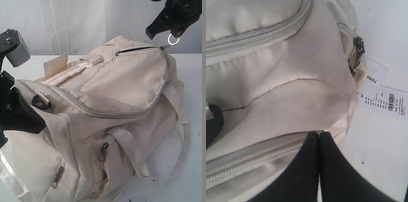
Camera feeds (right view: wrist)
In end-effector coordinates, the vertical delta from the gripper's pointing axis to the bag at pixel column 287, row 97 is 0.9 inches up.
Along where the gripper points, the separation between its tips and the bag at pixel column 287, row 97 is 0.9 inches.
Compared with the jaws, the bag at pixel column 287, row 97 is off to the left.
